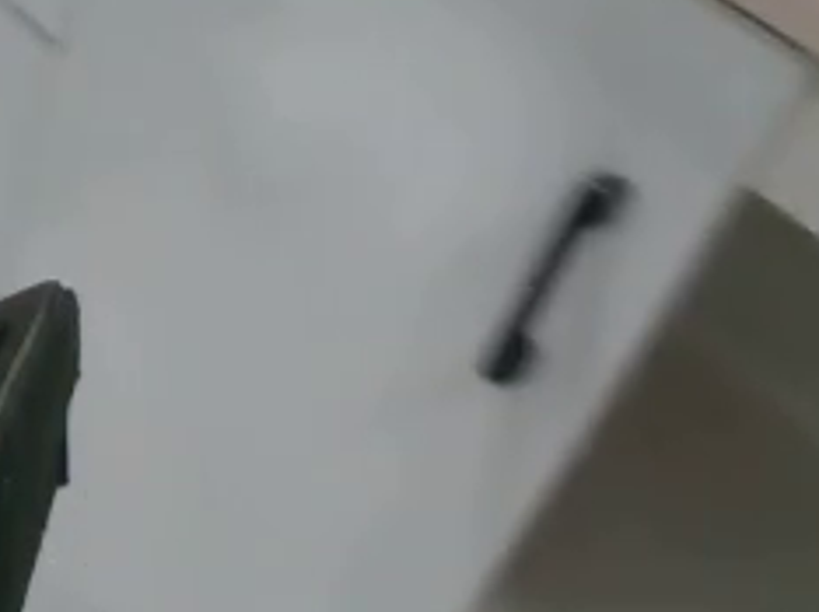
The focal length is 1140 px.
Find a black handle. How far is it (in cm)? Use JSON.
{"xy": [600, 201], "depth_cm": 45.7}
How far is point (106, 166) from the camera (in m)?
0.67
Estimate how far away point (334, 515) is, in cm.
59.6
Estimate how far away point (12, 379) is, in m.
0.10
